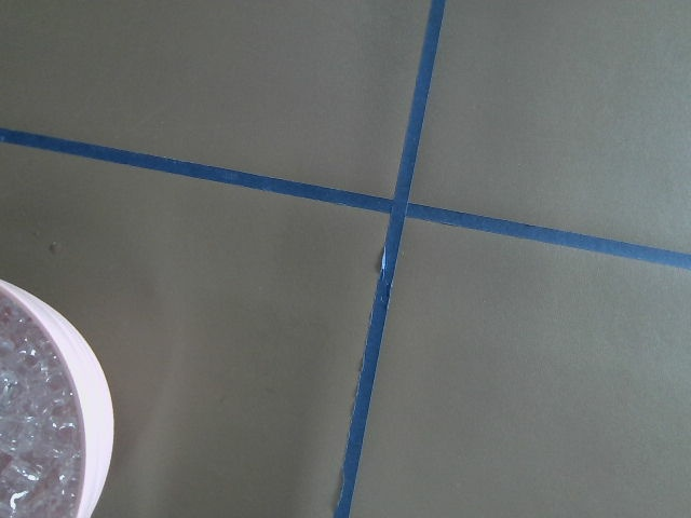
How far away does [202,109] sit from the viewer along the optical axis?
359 mm

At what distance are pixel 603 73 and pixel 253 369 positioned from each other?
32.4 centimetres

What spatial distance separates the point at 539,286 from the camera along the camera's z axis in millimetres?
344

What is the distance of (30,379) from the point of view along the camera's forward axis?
29.5 centimetres

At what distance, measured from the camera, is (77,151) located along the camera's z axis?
14.07 inches

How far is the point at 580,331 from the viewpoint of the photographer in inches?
13.40

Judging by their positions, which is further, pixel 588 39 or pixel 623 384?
pixel 588 39

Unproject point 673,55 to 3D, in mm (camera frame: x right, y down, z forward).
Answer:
(235, -146, 358)

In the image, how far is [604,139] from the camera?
1.157 feet

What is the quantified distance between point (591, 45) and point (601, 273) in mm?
165

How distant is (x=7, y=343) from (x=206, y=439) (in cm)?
13.6

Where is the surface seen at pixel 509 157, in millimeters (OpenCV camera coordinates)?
(114, -71, 352)

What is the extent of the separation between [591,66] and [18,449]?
0.450 meters

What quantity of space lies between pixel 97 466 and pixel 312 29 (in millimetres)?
312

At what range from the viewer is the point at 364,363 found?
0.340 metres

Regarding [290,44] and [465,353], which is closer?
[465,353]

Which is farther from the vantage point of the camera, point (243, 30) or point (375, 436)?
point (243, 30)

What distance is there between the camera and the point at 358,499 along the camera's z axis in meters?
0.331

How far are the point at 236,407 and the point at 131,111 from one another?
223 mm

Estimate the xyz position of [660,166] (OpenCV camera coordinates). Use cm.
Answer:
(22.1, -6.4, 35.0)

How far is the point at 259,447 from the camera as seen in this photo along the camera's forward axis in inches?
13.21
